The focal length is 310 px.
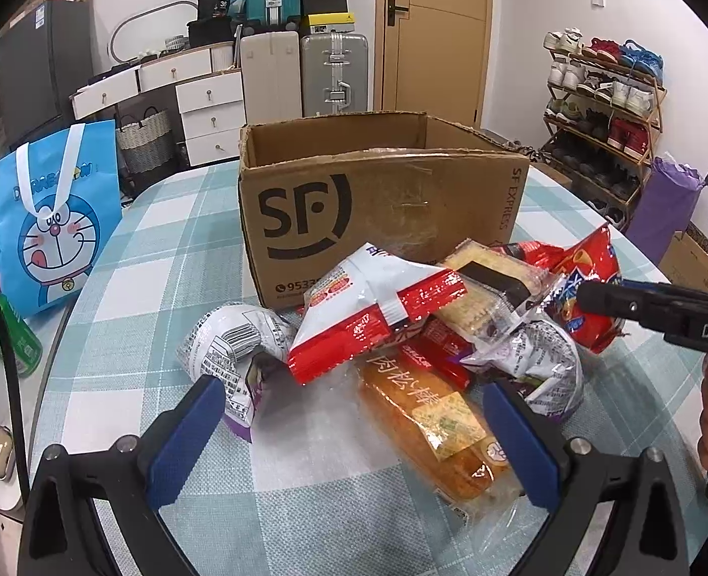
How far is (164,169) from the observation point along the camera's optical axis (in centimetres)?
179.0

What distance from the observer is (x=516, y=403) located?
0.087 m

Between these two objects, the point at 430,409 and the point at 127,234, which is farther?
the point at 127,234

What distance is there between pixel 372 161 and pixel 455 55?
123.67 inches

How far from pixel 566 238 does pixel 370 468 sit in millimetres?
340

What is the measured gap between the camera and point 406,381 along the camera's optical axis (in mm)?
181

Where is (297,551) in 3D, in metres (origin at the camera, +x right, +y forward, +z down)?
(-0.034, 0.135, 0.159)

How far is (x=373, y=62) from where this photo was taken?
7.230 feet

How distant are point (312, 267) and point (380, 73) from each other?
110.25 inches

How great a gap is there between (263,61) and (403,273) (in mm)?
1919

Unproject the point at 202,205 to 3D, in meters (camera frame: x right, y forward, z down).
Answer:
(-0.242, 0.443, -0.132)

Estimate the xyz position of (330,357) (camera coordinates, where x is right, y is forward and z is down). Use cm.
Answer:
(-1.2, 16.2, 3.7)

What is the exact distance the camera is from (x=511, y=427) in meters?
0.084

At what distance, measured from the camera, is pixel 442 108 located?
2.657 m

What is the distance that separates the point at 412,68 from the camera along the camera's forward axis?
230.6cm

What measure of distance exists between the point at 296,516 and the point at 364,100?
2.086 m

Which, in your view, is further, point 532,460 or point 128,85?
point 128,85

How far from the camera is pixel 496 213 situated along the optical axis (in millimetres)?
265

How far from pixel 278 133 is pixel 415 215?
212 mm

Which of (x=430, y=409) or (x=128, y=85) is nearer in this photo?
(x=430, y=409)

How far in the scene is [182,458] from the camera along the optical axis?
70mm

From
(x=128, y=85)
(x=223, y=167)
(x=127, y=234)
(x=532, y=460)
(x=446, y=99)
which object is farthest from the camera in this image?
(x=446, y=99)

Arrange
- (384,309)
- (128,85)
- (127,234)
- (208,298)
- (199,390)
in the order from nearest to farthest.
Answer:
(199,390)
(384,309)
(208,298)
(127,234)
(128,85)
